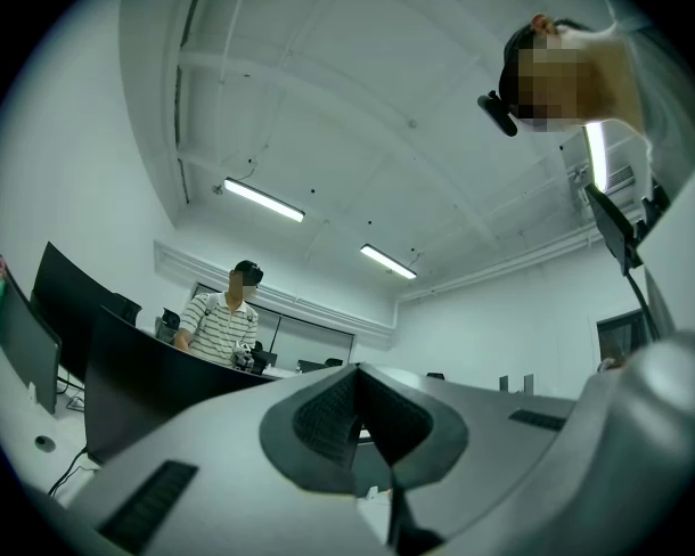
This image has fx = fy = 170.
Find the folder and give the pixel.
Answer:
I can't spot any folder.
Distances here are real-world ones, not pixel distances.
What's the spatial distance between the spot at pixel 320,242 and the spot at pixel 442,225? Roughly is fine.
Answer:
About 240 centimeters.
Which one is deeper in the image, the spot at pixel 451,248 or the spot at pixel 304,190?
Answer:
The spot at pixel 451,248.
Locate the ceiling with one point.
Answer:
330,124
